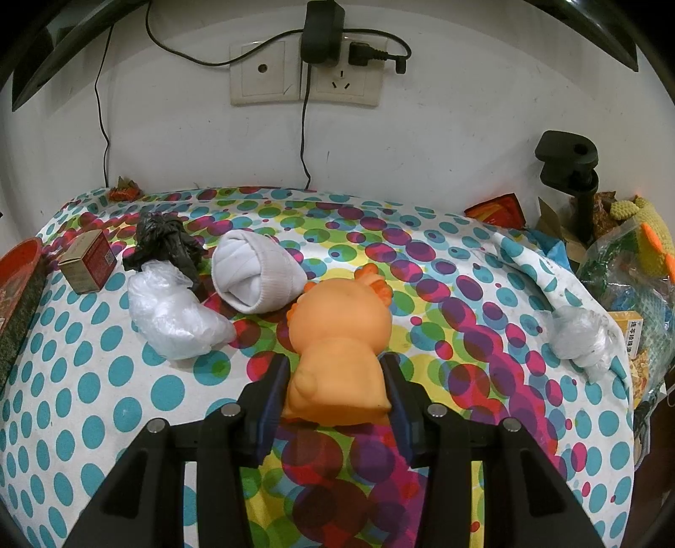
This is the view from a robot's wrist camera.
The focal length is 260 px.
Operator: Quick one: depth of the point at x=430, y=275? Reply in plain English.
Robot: Somewhere near 21.0 centimetres.
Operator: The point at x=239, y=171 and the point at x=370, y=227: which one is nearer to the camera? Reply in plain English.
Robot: The point at x=370, y=227, it seems.
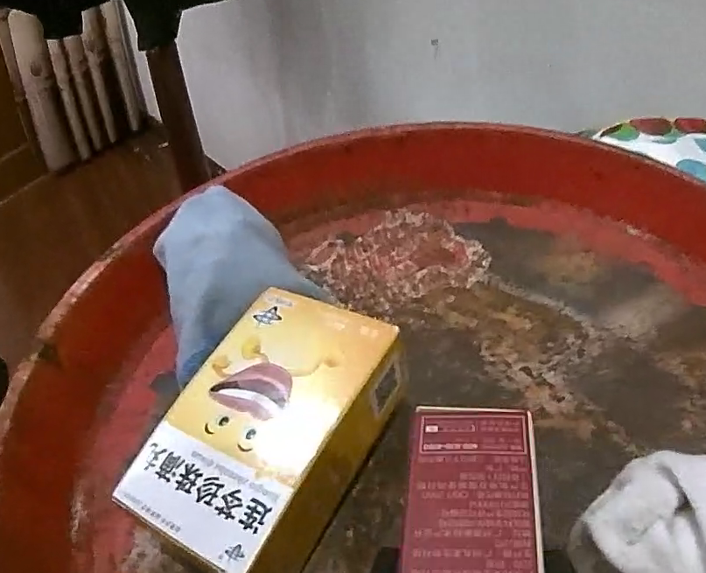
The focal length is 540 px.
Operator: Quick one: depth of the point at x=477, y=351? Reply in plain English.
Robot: Somewhere near 19.8 centimetres.
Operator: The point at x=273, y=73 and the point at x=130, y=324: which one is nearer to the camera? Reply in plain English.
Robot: The point at x=130, y=324, it seems.
